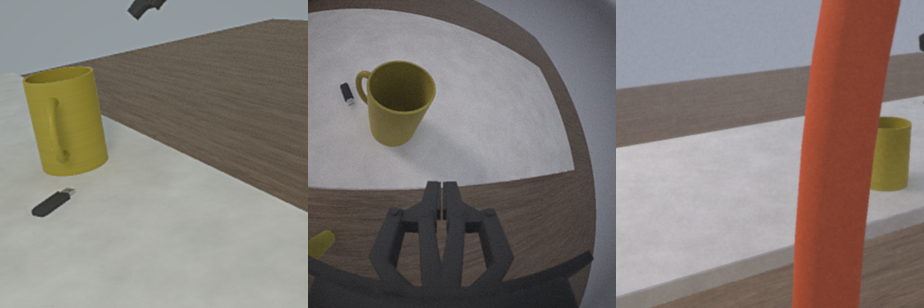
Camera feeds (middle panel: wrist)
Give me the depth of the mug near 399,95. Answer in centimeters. ~22.7 cm
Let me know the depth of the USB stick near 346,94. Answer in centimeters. ~20.6 cm
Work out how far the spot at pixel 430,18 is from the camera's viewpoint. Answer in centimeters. ~39.5 cm
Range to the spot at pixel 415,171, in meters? ~0.246 m
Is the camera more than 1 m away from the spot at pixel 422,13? yep
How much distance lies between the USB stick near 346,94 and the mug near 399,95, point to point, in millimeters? ~104 mm
